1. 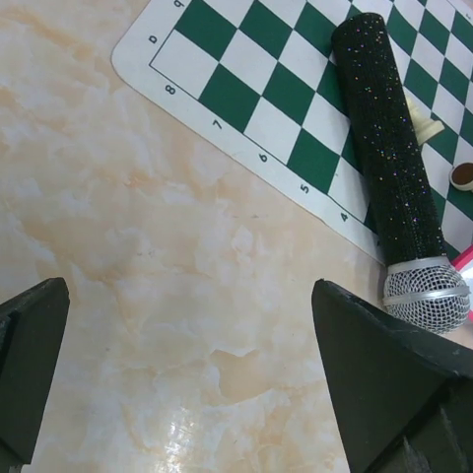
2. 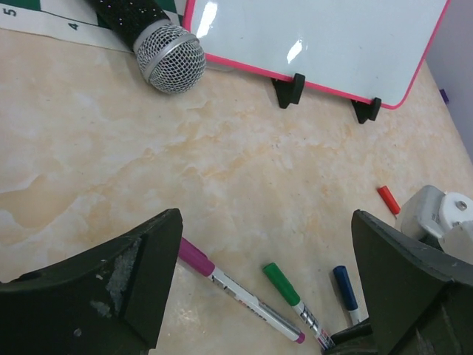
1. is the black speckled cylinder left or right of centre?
left
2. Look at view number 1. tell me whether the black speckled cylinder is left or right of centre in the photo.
right
